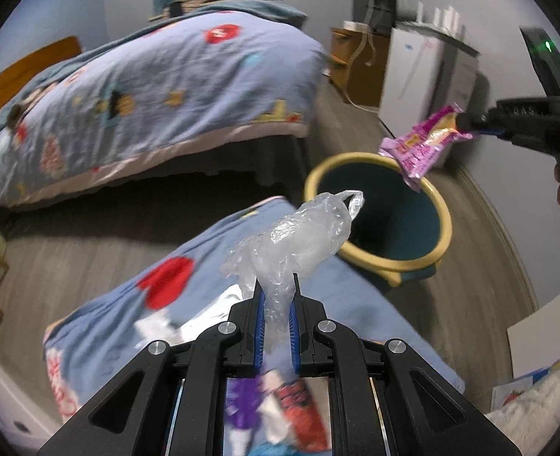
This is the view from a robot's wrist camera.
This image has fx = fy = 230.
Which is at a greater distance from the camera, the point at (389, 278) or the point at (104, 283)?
point at (104, 283)
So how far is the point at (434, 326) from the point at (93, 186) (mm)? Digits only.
1031
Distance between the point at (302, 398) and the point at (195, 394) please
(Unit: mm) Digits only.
201
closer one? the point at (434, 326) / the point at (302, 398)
point at (302, 398)
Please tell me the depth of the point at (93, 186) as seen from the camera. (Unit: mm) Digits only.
508
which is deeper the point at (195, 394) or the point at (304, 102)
point at (304, 102)
